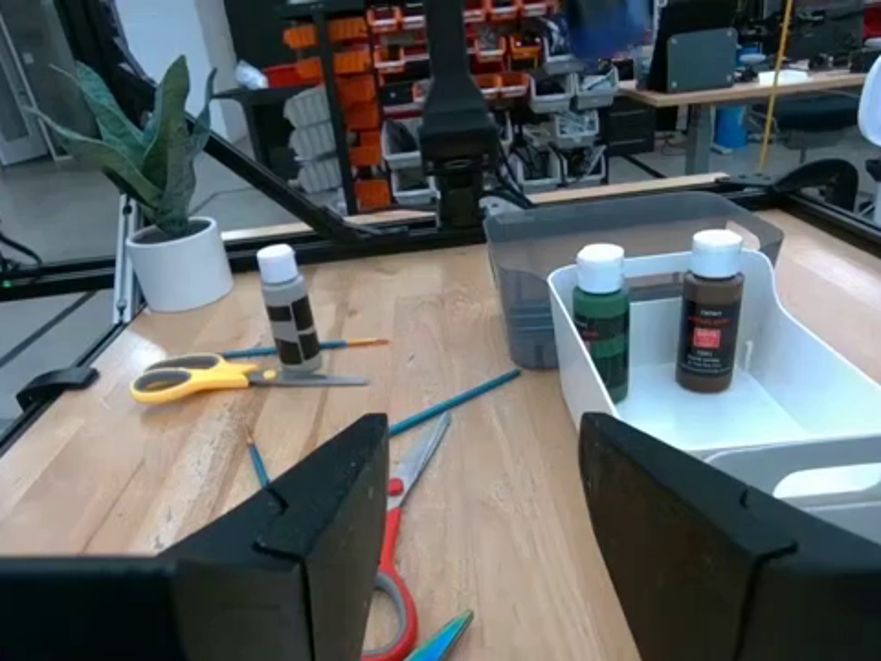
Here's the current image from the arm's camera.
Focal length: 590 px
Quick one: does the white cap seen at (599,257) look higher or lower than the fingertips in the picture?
Higher
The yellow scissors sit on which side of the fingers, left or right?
Left
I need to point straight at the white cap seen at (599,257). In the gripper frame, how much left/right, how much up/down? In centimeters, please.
Right by 9.5 cm; down by 2.6 cm
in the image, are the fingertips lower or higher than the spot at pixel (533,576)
Higher
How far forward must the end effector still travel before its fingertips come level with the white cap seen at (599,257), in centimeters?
24.6 cm
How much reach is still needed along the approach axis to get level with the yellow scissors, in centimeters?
32.8 cm
